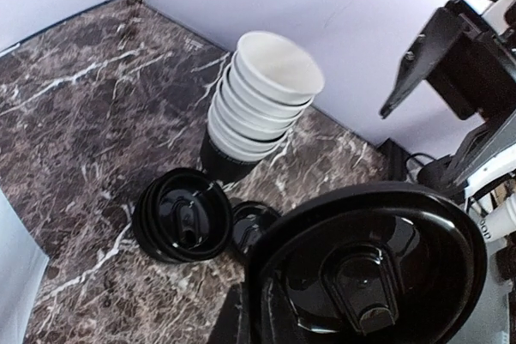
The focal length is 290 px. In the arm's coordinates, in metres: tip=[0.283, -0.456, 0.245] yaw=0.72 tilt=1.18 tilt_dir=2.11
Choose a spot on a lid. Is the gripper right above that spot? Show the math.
Lid: pixel (377, 262)
Spot straight below the gripper: (256, 295)
Error right in the image ≈ 0.039 m
Error up in the image ≈ 0.007 m
Image right, in the arm's axes = (cos(yaw), sin(yaw)) = (cos(0.72), sin(0.72)) = (0.752, 0.659)
Image up, in the arm's axes = (-sin(yaw), cos(yaw)) = (-0.659, 0.752)
Move = error right * image right + error up * image up = 0.039 * (0.752, 0.659) + 0.007 * (-0.659, 0.752) = (0.025, 0.031) m
Goal = tip + move = (0.283, -0.456) + (0.025, 0.031) = (0.308, -0.425) m
Length of the move = sqrt(0.025^2 + 0.031^2) = 0.040 m
Lined up (within 0.02 m)? 0.040 >= 0.02, so no
